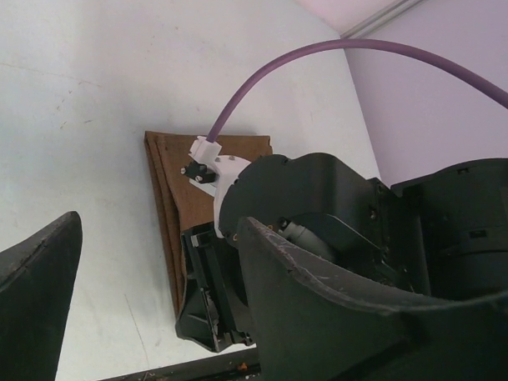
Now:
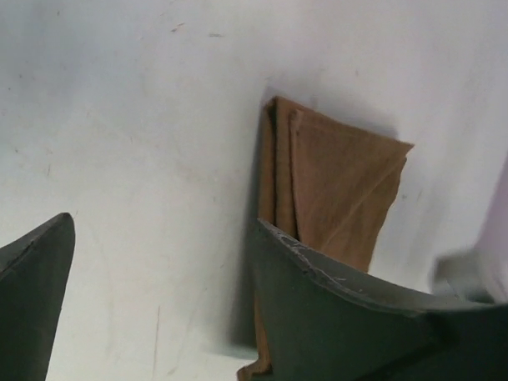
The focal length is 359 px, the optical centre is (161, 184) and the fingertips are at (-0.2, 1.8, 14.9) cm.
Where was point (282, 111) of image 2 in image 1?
[150, 141]
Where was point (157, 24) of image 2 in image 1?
[50, 128]
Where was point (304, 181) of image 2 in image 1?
[182, 177]
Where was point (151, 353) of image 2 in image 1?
[134, 331]
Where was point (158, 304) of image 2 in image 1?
[123, 293]
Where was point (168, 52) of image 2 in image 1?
[63, 139]
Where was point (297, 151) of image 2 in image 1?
[169, 159]
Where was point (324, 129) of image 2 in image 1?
[187, 141]
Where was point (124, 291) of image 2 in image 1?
[94, 288]
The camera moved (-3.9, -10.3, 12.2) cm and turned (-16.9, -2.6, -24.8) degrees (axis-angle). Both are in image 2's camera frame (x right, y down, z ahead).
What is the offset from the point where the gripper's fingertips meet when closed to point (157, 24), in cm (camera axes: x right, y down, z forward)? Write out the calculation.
Match in image 1: (50, 128)
Lens distortion: small
Without the rotation = (50, 128) rotated by (16.9, 2.6, 24.8) degrees = (117, -29)
Disparity in y = -29 - 24 = -53 px
Pixels from centre = -29 - 184 = -213 px
Depth = (focal length · move down - pixels from centre · move ahead) / disparity = (359 · (-10.3) - (-213) · 12.2) / (-53) = (-3697.7 - (-2598.6)) / (-53) = -1099.1 / (-53) = 20.7 cm
Right of the camera = (x - centre x) · depth / focal length = (157 - 161) · 20.7 / 359 = -0.2 cm
Down from the camera = (y - centre y) · depth / focal length = (24 - 184) · 20.7 / 359 = -9.2 cm
Offset = (right, down, depth) - fingertips = (-0.2, -9.2, 20.7) - (-0.2, 1.8, 14.9) = (0.0, -11.0, 5.8) cm
If I closed now, would that point be between the fingertips? no
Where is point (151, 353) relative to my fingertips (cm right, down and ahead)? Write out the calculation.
Match in image 1: (134, 331)
Lens distortion: small
Without the rotation = (134, 331) rotated by (16.9, 2.6, 24.8) degrees = (118, 201)
Disparity in y = 201 - 353 = -152 px
Pixels from centre = 201 - 184 = 17 px
Depth = (focal length · move down - pixels from centre · move ahead) / disparity = (359 · (-10.3) - 17 · 12.2) / (-152) = (-3697.7 - 207.4) / (-152) = -3905.1 / (-152) = 25.7 cm
Right of the camera = (x - centre x) · depth / focal length = (151 - 161) · 25.7 / 359 = -0.7 cm
Down from the camera = (y - centre y) · depth / focal length = (353 - 184) · 25.7 / 359 = 12.1 cm
Offset = (right, down, depth) - fingertips = (-0.7, 12.1, 25.7) - (-0.2, 1.8, 14.9) = (-0.5, 10.3, 10.8) cm
If I closed now, would that point be between the fingertips? no
